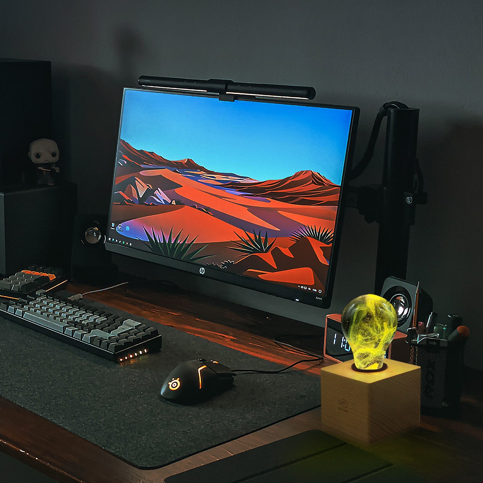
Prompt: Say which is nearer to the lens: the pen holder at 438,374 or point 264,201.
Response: pen holder at 438,374

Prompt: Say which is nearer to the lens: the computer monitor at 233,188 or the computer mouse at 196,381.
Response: computer mouse

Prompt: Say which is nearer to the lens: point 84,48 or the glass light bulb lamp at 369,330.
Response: glass light bulb lamp at 369,330

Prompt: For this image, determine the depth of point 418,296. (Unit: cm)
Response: 172.9

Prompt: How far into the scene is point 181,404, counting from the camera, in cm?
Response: 165.5

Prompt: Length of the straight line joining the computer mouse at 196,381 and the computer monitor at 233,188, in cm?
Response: 50.0

